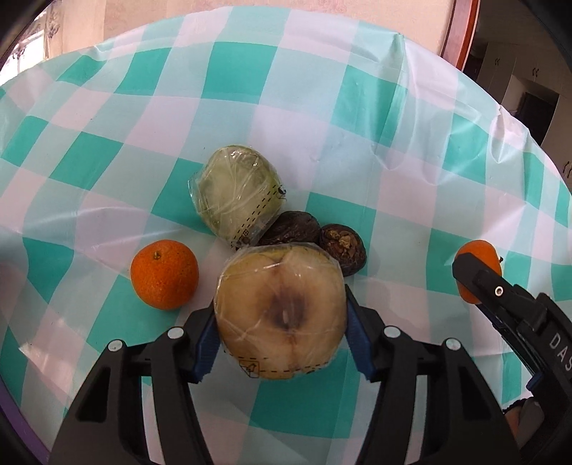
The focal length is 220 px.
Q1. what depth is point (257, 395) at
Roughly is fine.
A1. In camera coordinates, point (257, 395) has a depth of 4 inches.

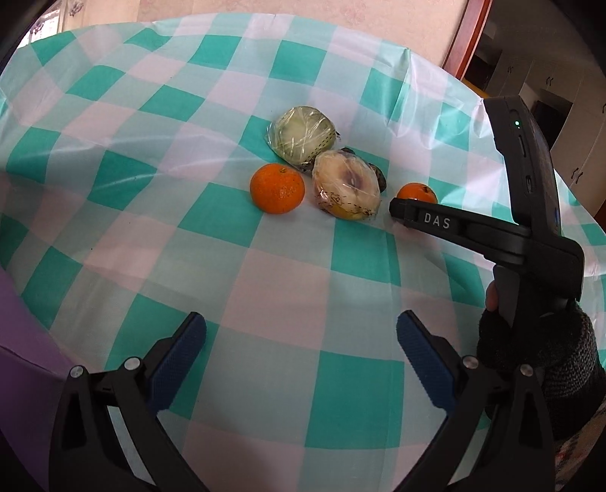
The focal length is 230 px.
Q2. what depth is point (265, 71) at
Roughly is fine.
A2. In camera coordinates, point (265, 71) has a depth of 8 inches.

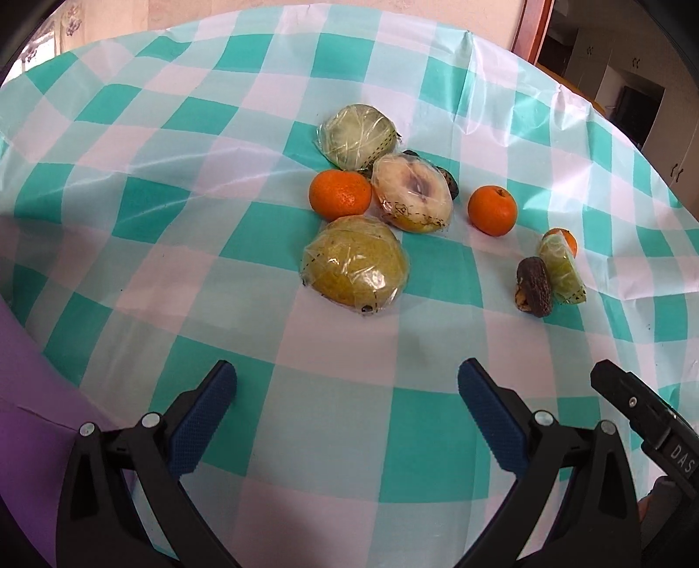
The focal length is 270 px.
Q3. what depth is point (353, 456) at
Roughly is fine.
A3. In camera coordinates, point (353, 456) has a depth of 4 inches.

